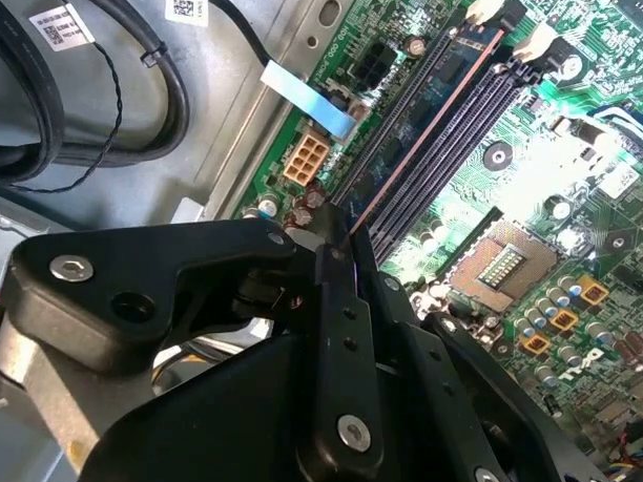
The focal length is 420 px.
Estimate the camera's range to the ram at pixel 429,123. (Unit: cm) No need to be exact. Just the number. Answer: 15
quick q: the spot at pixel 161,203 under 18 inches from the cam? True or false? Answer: True.
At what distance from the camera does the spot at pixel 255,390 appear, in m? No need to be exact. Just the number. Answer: 0.07
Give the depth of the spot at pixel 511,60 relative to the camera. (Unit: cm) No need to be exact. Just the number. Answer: 14
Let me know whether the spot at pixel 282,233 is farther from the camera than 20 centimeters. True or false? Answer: False.
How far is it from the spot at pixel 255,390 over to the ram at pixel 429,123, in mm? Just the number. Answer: 115
